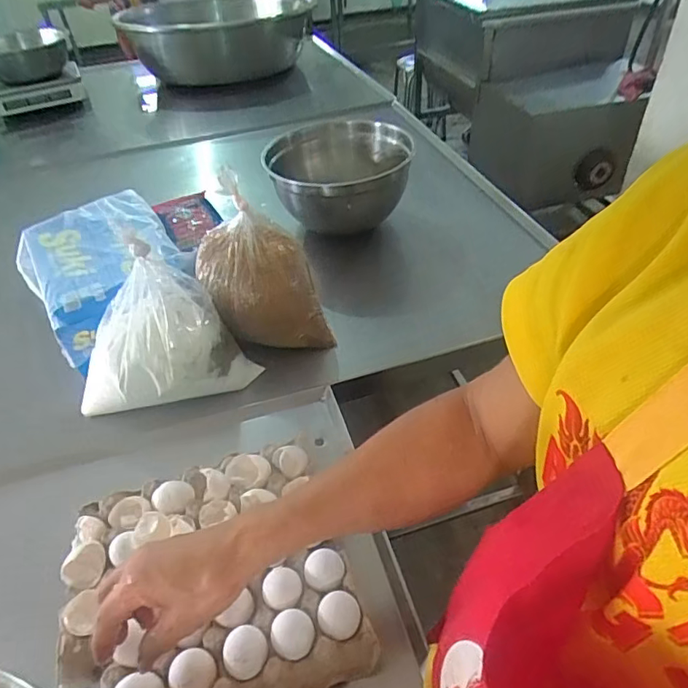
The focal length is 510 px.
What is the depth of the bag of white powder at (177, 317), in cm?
74.3
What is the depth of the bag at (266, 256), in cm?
80.0
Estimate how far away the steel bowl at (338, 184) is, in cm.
112.7
